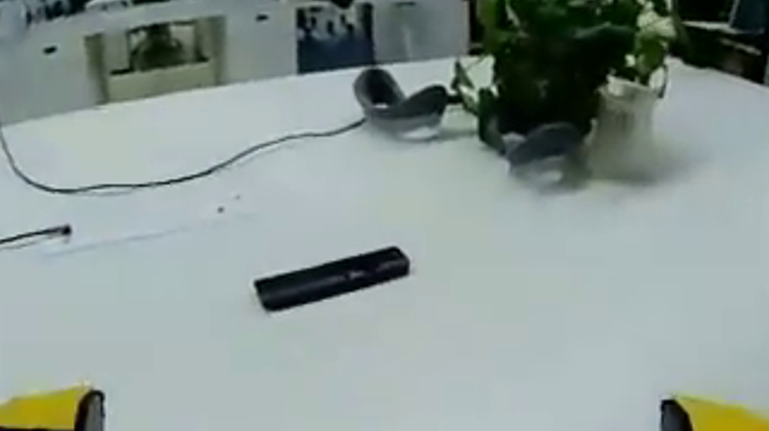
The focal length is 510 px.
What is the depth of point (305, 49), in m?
2.883
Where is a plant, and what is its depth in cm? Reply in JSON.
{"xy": [561, 37], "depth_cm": 67.7}
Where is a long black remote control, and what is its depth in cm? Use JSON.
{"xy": [310, 286], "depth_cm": 45.0}
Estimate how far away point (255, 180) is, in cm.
66.8
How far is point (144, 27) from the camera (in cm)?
244.2
